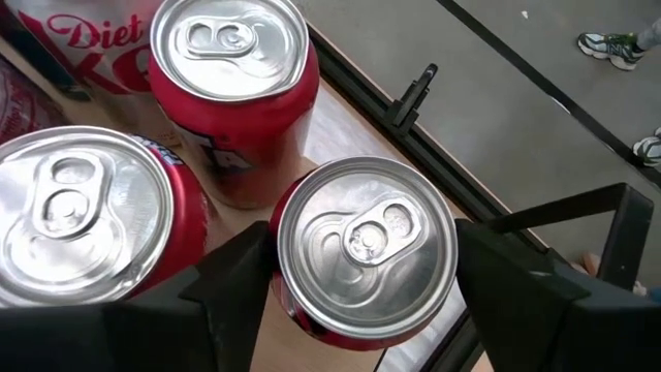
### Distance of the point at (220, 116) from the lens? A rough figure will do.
Depth: 12 centimeters.

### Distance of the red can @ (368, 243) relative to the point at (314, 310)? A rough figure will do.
~2 centimeters

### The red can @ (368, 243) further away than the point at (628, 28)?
No

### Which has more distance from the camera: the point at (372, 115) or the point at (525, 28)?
The point at (525, 28) lies farther out.

